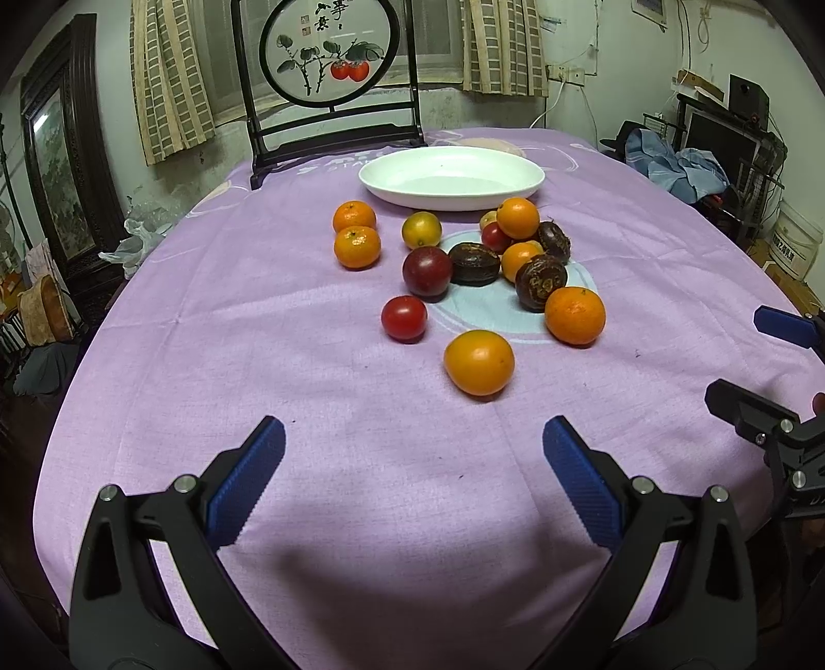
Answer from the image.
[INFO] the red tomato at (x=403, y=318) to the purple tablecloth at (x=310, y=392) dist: 76 millimetres
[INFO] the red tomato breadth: 31 millimetres
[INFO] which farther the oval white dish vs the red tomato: the oval white dish
